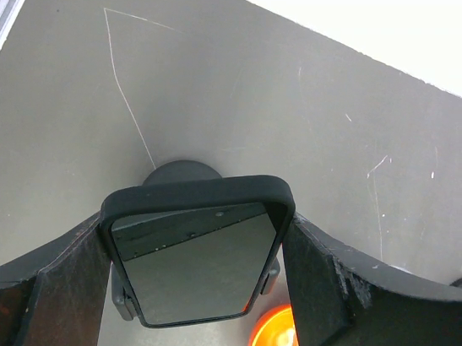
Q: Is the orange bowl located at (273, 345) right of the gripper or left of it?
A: right
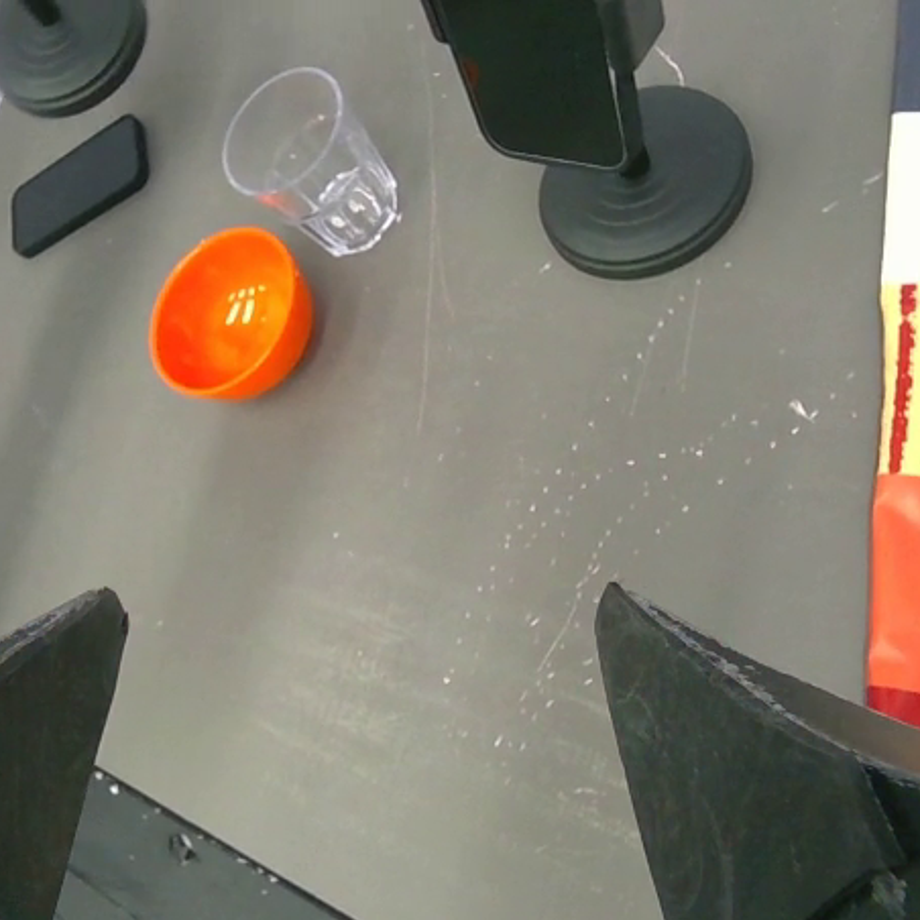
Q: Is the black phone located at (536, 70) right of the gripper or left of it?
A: right
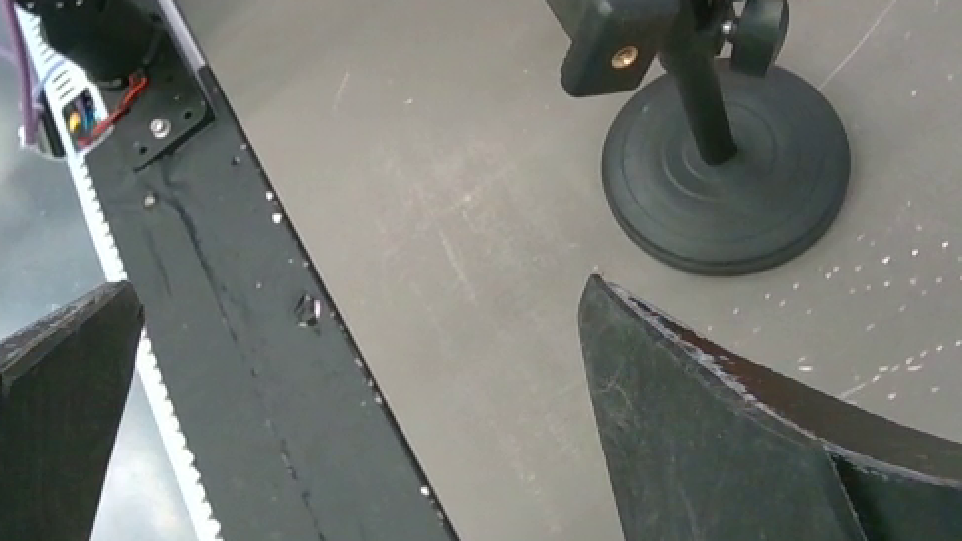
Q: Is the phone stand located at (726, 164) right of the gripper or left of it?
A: right
